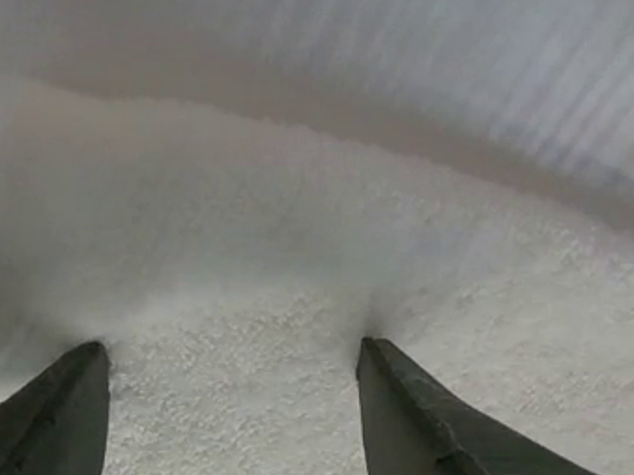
**Question:** Estimate how far from the lens the surface at (554, 474) is. Measure in inches.
**Answer:** 3.4 inches

**Question:** Tell me how far into the scene the surface at (571, 399) sits, measured from the camera. Measure in inches.
**Answer:** 7.1 inches

**Question:** distance from camera to the surface at (210, 86) in inches?
**Answer:** 4.7 inches

